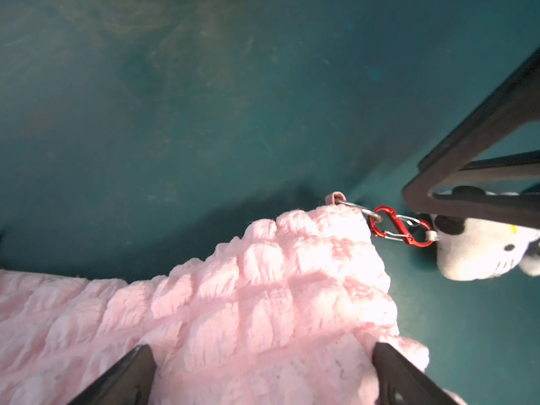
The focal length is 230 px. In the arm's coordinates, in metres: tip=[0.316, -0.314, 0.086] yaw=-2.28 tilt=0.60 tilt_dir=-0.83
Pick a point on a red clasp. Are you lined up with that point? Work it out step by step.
Red clasp: pixel (403, 237)
Where the gripper would land, going straight down: (263, 344)
Offset right in the picture ≈ 0.118 m
Offset up in the picture ≈ 0.045 m
Picture right, in the arm's axes = (cos(yaw), sin(yaw)) = (cos(-2.28), sin(-2.28)) = (-0.651, -0.759)
Picture up, in the arm's axes = (-sin(yaw), cos(yaw)) = (0.759, -0.651)
Move = offset right × picture right + offset up × picture up = 0.118 × (-0.651, -0.759) + 0.045 × (0.759, -0.651) = (-0.043, -0.119) m
Goal = tip + move = (0.316, -0.314) + (-0.043, -0.119) = (0.273, -0.433) m
Length of the move = √((-0.043)² + (-0.119)²) = 0.127 m
Lined up (within 0.02 m)? 0.127 ≥ 0.02, so no
